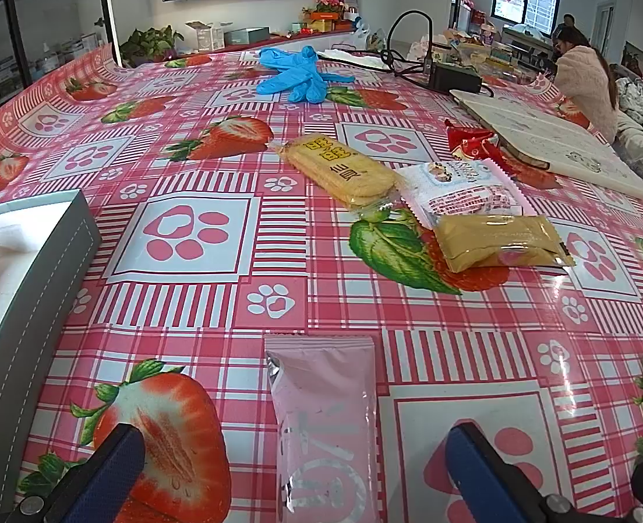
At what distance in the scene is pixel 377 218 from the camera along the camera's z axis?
0.630 feet

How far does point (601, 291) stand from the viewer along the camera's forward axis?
0.168m

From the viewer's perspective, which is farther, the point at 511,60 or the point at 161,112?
the point at 511,60

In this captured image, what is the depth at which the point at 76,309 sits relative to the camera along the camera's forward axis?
137mm

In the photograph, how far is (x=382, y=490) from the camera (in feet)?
0.305

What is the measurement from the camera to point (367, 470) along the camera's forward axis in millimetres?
86

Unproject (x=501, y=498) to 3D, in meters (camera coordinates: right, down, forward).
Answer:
(0.044, 0.052, 0.062)

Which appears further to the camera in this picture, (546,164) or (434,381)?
(546,164)

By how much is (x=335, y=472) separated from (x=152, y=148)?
0.871 ft

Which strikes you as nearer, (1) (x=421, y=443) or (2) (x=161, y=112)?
(1) (x=421, y=443)

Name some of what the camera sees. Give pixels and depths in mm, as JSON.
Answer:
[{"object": "crumpled red wrapper", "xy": [475, 141], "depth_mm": 233}, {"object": "tan packet", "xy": [501, 244], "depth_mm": 162}, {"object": "white-pink packet", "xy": [466, 191], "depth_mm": 192}, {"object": "pink snack packet", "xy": [327, 465], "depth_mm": 87}, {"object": "grey-walled white box", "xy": [29, 325], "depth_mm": 103}, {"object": "yellow biscuit pack", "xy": [341, 171], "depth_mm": 200}]

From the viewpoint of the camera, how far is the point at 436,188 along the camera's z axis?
197 mm

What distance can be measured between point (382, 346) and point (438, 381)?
0.026 meters

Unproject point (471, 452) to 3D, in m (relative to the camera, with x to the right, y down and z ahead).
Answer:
(0.043, 0.050, 0.082)

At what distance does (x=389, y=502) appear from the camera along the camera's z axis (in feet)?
0.295

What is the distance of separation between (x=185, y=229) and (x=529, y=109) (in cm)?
47.8

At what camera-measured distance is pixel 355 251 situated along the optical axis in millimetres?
171

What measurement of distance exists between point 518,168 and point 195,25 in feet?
7.394
